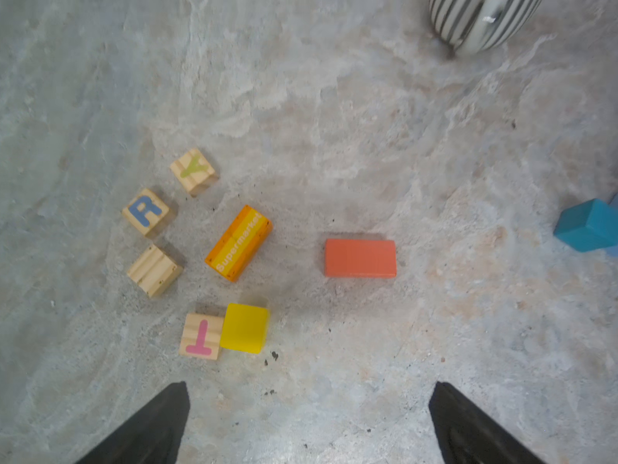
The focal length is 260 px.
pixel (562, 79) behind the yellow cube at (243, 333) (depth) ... 11.1 cm
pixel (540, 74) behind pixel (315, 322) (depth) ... 7.8 cm
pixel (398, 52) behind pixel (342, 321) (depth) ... 7.6 cm
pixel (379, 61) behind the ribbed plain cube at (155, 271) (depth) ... 8.1 cm
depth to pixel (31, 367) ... 20.0 cm
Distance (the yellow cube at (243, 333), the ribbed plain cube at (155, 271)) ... 9.0 cm
